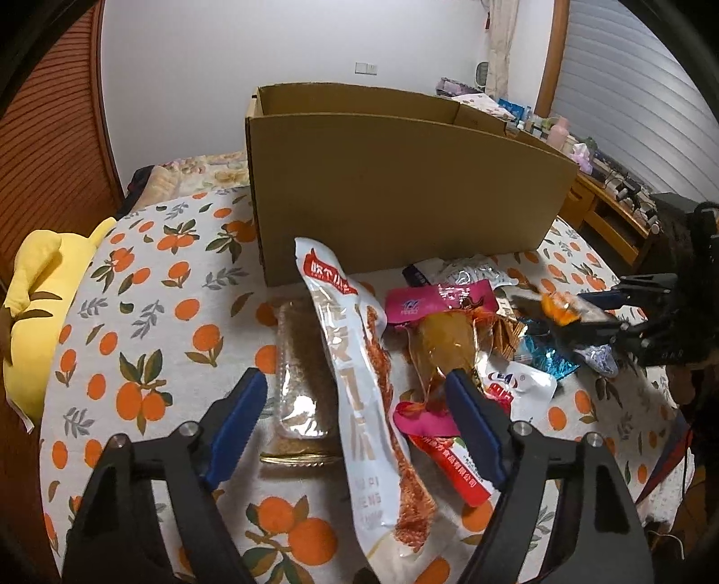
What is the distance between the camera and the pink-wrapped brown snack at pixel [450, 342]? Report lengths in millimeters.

140 millimeters.

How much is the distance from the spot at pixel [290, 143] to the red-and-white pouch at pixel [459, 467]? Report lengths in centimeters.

18.6 centimeters.

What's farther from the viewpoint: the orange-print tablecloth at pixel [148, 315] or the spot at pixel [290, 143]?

The orange-print tablecloth at pixel [148, 315].

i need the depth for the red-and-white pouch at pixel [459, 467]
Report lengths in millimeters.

114 millimeters.

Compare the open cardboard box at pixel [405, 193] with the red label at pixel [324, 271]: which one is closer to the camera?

The red label.

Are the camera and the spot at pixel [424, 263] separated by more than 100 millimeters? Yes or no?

Yes.

